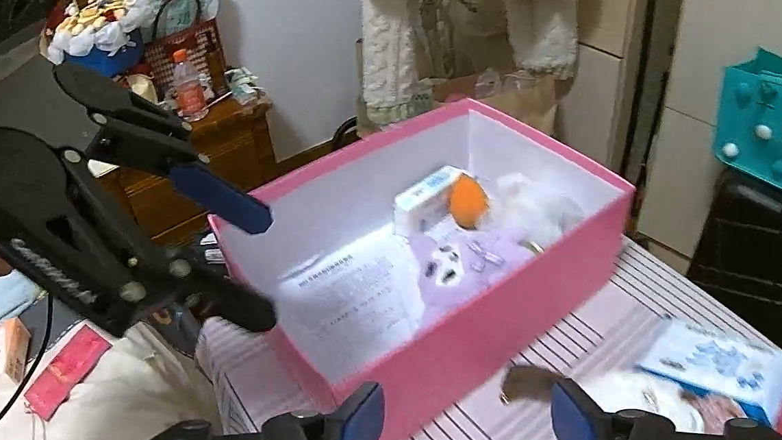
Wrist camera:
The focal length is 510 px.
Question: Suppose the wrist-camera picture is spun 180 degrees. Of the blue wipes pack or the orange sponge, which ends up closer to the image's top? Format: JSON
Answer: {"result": "the blue wipes pack"}

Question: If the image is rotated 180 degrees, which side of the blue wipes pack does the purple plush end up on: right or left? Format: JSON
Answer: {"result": "right"}

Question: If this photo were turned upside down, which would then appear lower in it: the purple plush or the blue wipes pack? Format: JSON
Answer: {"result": "the purple plush"}

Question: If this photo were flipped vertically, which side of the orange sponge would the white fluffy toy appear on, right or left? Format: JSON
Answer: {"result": "right"}

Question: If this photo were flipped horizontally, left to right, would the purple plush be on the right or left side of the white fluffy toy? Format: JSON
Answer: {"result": "right"}

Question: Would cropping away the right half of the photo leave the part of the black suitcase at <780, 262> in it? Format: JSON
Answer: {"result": "no"}

